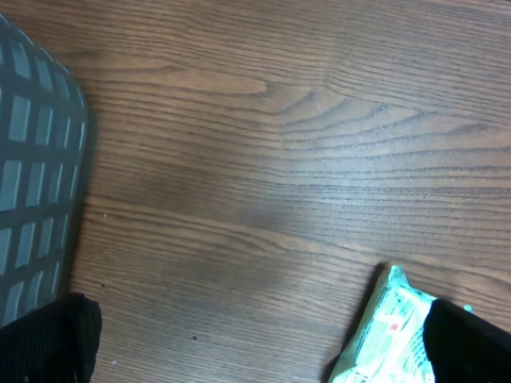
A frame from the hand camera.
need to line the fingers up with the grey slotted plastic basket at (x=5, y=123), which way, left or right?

left

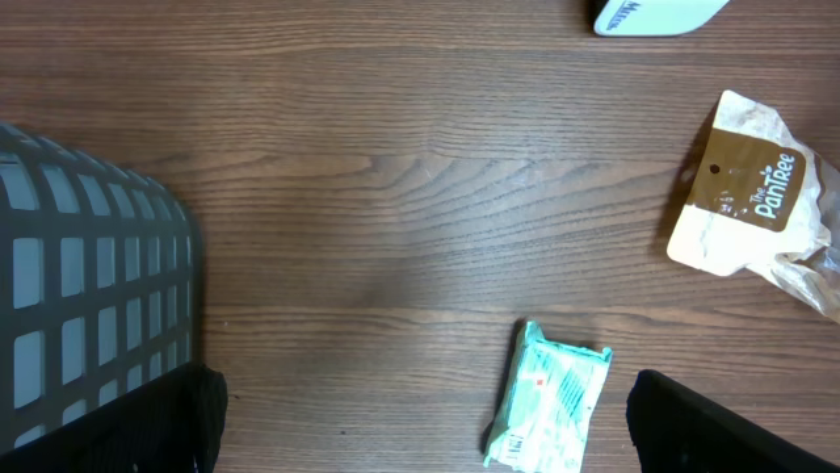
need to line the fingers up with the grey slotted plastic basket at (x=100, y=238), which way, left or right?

left

